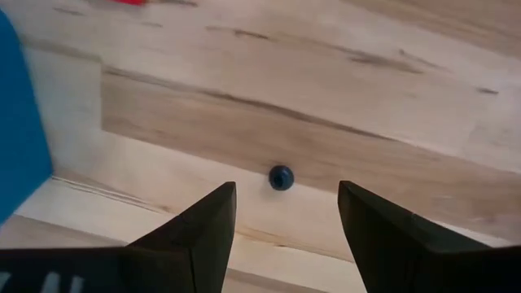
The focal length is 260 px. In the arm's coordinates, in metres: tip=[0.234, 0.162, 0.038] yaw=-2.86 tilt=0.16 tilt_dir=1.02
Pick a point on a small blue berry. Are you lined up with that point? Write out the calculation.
Small blue berry: pixel (281, 177)
Where the gripper would land: (293, 140)
Offset right in the image ≈ -0.007 m
Offset up in the image ≈ -0.021 m
Image right, in the arm's axes = (cos(yaw), sin(yaw)) = (cos(-2.86), sin(-2.86)) = (-0.961, -0.278)
Image up, in the arm's axes = (-sin(yaw), cos(yaw)) = (0.278, -0.961)
Move = offset right × image right + offset up × image up = -0.007 × (-0.961, -0.278) + (-0.021) × (0.278, -0.961) = (0.001, 0.022) m
Target = tip + move = (0.234, 0.162) + (0.001, 0.022) = (0.235, 0.184) m
Length of the move = √(0.001² + 0.022²) = 0.022 m
Lined up (within 0.02 m)? 0.022 ≥ 0.02, so no
